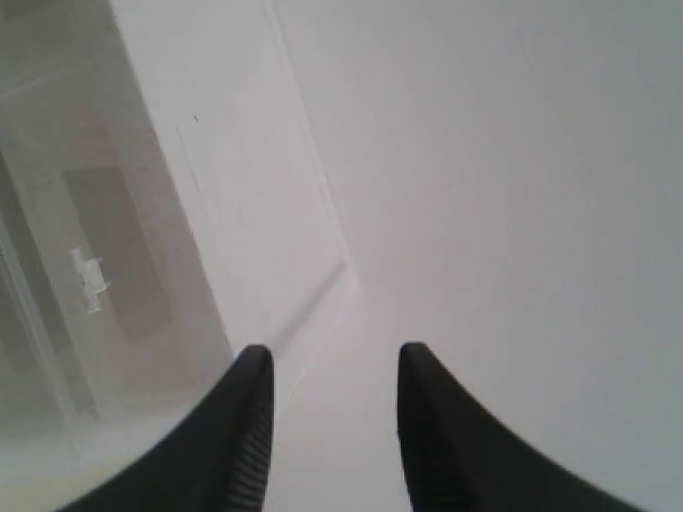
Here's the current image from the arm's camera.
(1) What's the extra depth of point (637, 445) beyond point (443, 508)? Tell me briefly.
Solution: Depth difference is 37.6 centimetres.
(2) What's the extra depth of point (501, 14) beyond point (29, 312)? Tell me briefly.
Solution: Depth difference is 13.9 centimetres.
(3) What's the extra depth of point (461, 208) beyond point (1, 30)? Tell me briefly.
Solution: Depth difference is 21.7 centimetres.
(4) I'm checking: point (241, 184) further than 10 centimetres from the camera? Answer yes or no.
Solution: yes
